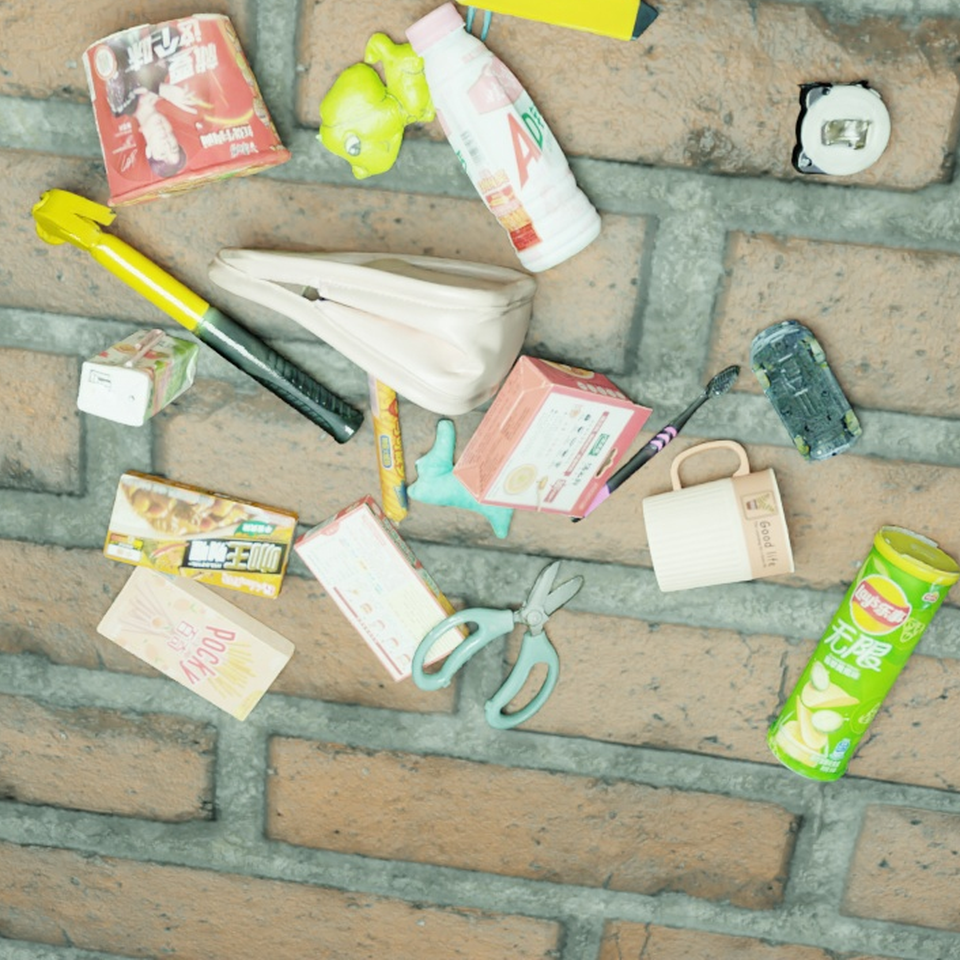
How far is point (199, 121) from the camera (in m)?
0.847
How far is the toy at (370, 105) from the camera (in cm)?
93.2
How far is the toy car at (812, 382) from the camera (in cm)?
97.7
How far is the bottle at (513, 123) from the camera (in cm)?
91.2
